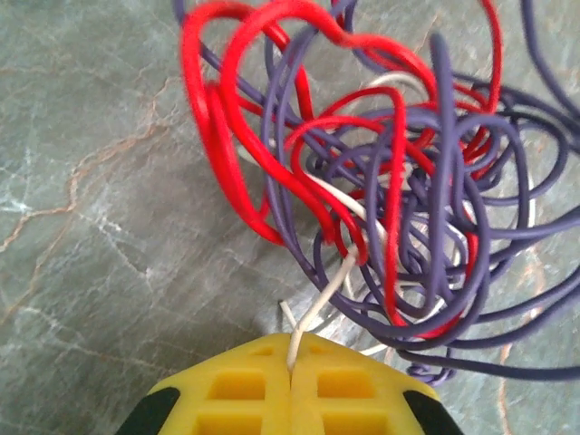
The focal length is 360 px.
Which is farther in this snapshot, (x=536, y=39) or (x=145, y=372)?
(x=536, y=39)

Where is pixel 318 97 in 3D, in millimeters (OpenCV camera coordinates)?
(11, -40, 118)

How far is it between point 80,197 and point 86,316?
2.8 cm

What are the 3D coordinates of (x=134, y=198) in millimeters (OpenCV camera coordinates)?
(-38, -5, 88)

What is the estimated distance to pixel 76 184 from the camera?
0.083 m

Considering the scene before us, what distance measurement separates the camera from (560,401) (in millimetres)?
155

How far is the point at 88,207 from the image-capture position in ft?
0.274

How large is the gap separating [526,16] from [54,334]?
0.802 feet

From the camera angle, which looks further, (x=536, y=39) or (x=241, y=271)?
(x=536, y=39)

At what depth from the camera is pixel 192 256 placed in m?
0.093

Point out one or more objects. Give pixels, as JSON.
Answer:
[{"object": "single cream-white strand", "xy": [322, 294]}]

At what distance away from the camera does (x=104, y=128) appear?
8.7 cm

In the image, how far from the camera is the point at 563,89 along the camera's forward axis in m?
0.193

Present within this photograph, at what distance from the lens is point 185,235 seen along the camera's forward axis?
0.304ft

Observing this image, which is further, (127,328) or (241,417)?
(127,328)

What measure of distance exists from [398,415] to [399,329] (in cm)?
1.6

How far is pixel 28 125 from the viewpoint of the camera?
0.080 m
